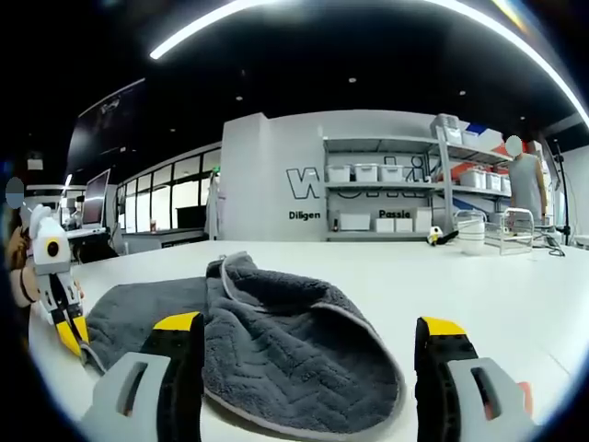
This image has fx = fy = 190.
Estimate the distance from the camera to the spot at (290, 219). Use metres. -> 2.86
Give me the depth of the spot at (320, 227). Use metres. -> 2.78
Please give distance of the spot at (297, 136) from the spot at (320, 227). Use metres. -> 1.45
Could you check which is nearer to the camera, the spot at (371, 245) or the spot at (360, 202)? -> spot at (371, 245)
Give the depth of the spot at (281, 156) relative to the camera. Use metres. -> 2.82
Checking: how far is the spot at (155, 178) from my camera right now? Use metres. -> 4.06
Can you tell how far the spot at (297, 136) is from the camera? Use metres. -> 2.77
